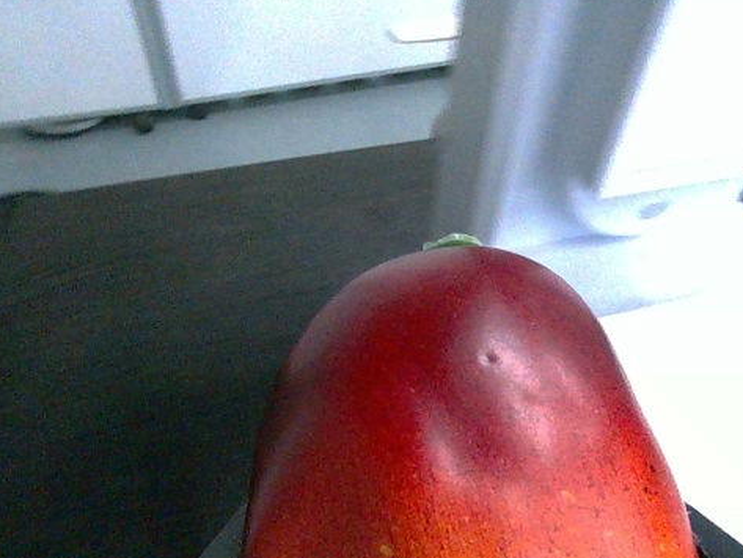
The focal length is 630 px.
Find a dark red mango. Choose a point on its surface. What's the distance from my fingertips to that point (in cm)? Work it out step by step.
Where the fingertips would meet: pixel (460, 512), depth ≈ 10.0 cm
Dark red mango: pixel (476, 514), depth ≈ 6.9 cm
Forward = object depth - fingertip depth = 6.9 - 10.0 = -3.1 cm
Right of the fingertips ≈ -0.1 cm
Down from the fingertips ≈ -0.7 cm
Total distance = sqrt(forward^2 + right^2 + down^2) = sqrt((-3.1)^2 + (-0.1)^2 + (-0.7)^2) = 3.2 cm
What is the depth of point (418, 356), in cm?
7.9
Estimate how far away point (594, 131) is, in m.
0.277
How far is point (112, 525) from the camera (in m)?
0.352
